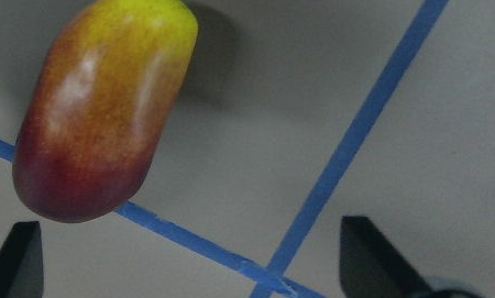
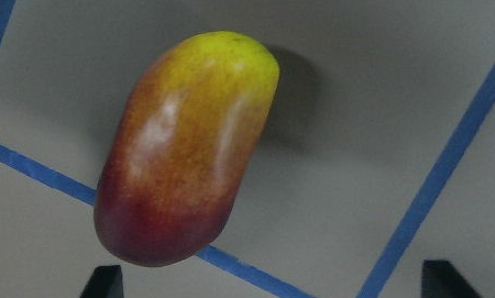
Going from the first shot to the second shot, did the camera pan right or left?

left

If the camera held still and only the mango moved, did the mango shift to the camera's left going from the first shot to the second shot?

no

